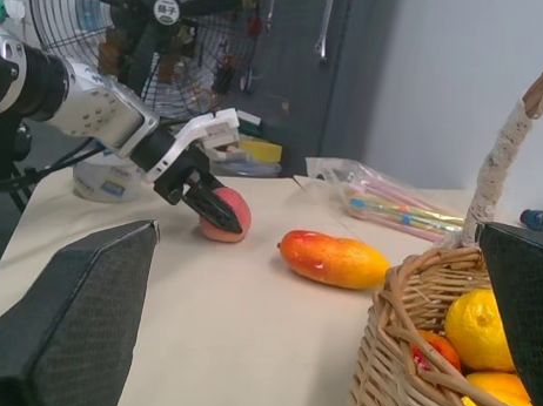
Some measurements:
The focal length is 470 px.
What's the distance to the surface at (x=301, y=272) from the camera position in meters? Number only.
0.440
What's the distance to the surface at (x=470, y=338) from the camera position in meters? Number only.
0.270
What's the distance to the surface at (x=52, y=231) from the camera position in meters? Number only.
0.456
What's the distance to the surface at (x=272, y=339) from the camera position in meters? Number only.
0.352
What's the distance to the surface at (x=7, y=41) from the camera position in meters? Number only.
0.338
